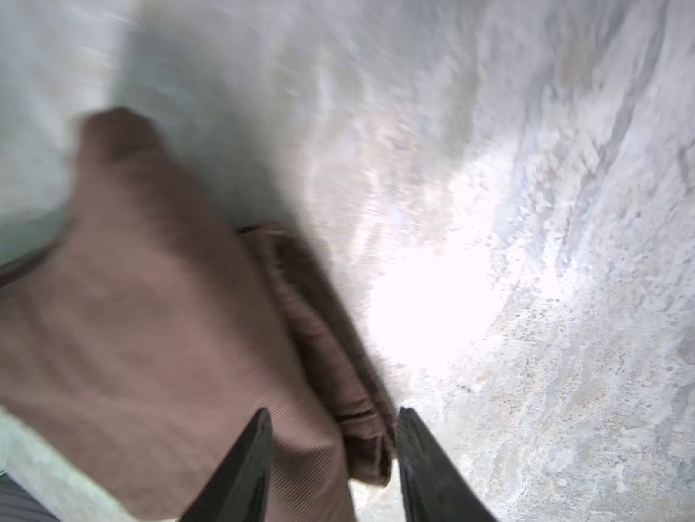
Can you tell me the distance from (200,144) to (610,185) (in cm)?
18.9

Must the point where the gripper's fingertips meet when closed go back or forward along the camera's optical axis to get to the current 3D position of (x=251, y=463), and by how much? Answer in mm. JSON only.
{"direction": "back", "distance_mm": 20}

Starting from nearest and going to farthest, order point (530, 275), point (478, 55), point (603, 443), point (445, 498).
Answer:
1. point (445, 498)
2. point (478, 55)
3. point (530, 275)
4. point (603, 443)

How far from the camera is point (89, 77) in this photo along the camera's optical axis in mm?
150

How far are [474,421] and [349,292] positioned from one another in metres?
0.112

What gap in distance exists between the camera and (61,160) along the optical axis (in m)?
0.178

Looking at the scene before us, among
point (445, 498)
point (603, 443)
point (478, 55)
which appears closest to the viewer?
point (445, 498)

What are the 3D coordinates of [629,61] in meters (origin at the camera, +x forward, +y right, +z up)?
(0.105, 0.097, 0.065)

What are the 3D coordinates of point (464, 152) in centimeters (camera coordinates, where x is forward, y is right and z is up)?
(12.8, 5.0, 4.3)

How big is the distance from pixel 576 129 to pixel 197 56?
0.165 m

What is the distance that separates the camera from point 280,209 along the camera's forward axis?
15.8 cm

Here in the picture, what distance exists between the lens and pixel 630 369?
15.3cm

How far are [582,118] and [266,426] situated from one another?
0.498 ft

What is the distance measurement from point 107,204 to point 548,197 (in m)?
0.181

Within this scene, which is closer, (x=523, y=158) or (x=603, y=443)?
(x=523, y=158)

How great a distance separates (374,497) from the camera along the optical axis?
0.819 ft

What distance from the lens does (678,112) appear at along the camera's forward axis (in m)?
0.108

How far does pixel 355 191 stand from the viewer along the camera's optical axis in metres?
0.145

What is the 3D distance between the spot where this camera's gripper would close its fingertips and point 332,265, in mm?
85

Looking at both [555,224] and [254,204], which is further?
[254,204]

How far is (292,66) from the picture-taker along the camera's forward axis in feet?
0.419

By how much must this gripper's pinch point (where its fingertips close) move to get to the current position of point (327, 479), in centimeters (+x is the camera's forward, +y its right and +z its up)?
(4.8, -0.4, -5.0)

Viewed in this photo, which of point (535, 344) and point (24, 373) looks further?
point (24, 373)

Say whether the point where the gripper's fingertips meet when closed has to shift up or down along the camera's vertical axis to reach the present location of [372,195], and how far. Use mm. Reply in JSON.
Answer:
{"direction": "up", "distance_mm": 79}

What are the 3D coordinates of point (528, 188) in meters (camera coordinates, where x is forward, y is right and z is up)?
(0.128, 0.077, 0.029)

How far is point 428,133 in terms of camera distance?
128 millimetres

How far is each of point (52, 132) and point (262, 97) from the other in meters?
0.147
